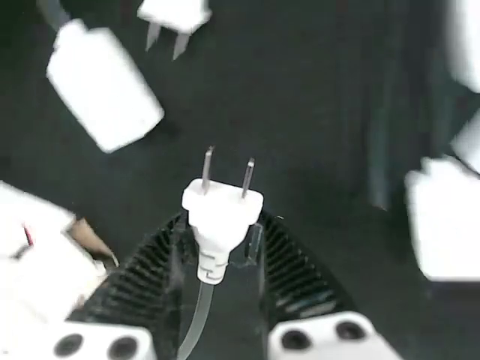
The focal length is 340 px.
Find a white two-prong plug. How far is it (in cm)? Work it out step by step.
Position in the image: (222, 209)
Edge pixels: (183, 194), (247, 231)
Apparent span = sqrt((247 - 183)**2 + (231 - 194)**2) = 74 px
Real span ~ 2.6 cm
Distance from the camera = focal length * real span / apparent span = 340 * 2.6 / 74 = 11.9 cm
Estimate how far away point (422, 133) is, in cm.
16.5
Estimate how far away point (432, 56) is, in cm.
14.7
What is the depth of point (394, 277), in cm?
21.4
